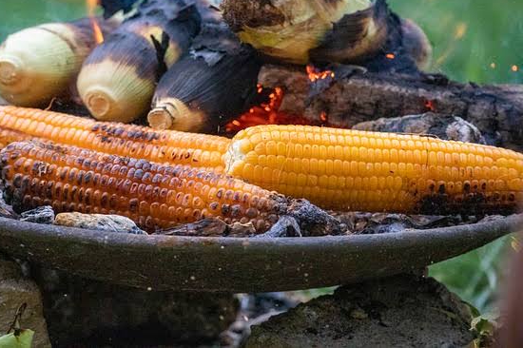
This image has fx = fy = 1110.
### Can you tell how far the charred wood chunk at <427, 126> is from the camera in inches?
25.2 inches.

